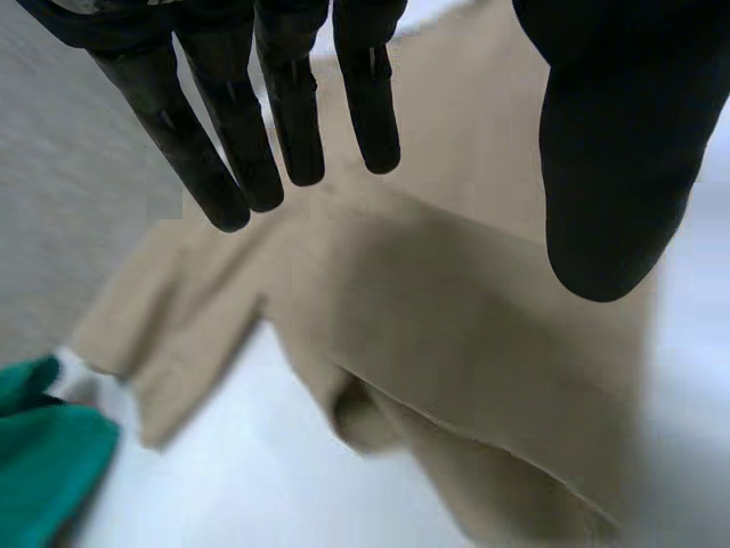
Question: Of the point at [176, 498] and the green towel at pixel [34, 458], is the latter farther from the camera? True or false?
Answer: true

